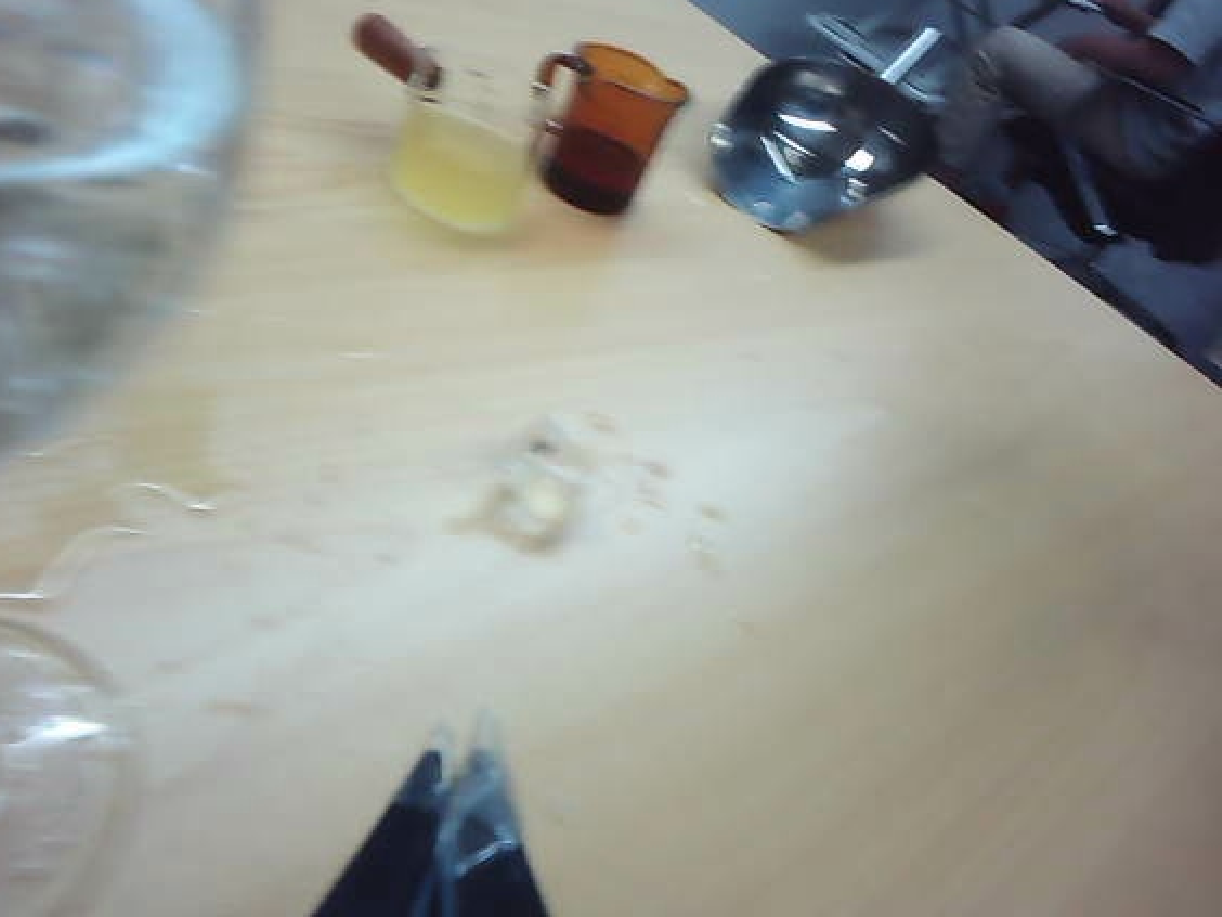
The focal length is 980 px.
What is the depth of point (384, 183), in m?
0.427
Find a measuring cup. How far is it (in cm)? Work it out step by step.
Position in the image: (627, 102)
Endpoints: (552, 191), (630, 53)
Apparent size = sqrt((630 - 552)^2 + (191 - 53)^2) = 159 px
Real size ≈ 7.9 cm
Depth = focal length * real size / apparent size = 980 * 7.9 / 159 = 48.7 cm
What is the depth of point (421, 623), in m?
0.257
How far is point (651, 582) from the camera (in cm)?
29.9
